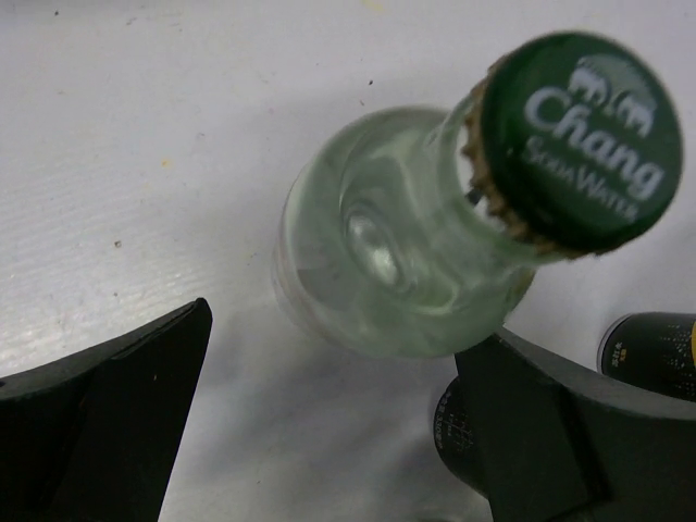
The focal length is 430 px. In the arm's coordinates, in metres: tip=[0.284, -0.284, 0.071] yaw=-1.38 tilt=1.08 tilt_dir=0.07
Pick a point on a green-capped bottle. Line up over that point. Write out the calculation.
Green-capped bottle: at (516, 154)
Spot straight below the gripper: (329, 314)
Gap right in the image ≈ 0.004 m
Gap up in the image ≈ 0.014 m
Image right, in the arm's axes = (cos(yaw), sin(yaw)) = (cos(-1.38), sin(-1.38)) = (0.190, -0.982)
Image up, in the arm's axes = (-sin(yaw), cos(yaw)) = (0.982, 0.190)
Move = gap right × image right + gap up × image up = 0.004 × (0.190, -0.982) + 0.014 × (0.982, 0.190) = (0.015, -0.001) m
Target = tip + move = (0.284, -0.284) + (0.015, -0.001) = (0.299, -0.285) m
Length of the move = √(0.015² + (-0.001)²) = 0.015 m
Lined up to begin with (within 0.02 m)? 0.015 < 0.02, so yes
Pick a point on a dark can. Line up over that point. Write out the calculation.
Dark can: at (646, 348)
Spot straight below the gripper: (329, 314)
Gap right in the image ≈ 0.166 m
Gap up in the image ≈ -0.011 m
Image right, in the arm's axes = (cos(yaw), sin(yaw)) = (cos(-1.38), sin(-1.38)) = (0.190, -0.982)
Image up, in the arm's axes = (-sin(yaw), cos(yaw)) = (0.982, 0.190)
Move = gap right × image right + gap up × image up = 0.166 × (0.190, -0.982) + (-0.011) × (0.982, 0.190) = (0.021, -0.165) m
Target = tip + move = (0.284, -0.284) + (0.021, -0.165) = (0.305, -0.449) m
Length of the move = √(0.021² + (-0.165)²) = 0.166 m
Lined up to begin with (within 0.02 m)? 0.166 ≥ 0.02, so no
